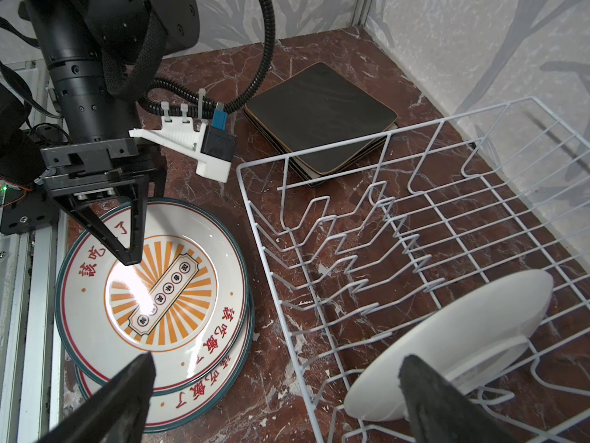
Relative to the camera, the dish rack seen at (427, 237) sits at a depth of 40.1 centimeters.
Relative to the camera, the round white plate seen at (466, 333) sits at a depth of 17.1 centimeters.
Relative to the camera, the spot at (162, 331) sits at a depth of 27.3 centimeters.
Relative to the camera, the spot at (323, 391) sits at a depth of 29.0 centimeters.
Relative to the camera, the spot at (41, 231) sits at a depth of 33.3 centimeters.
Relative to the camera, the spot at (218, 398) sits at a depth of 24.7 centimeters.
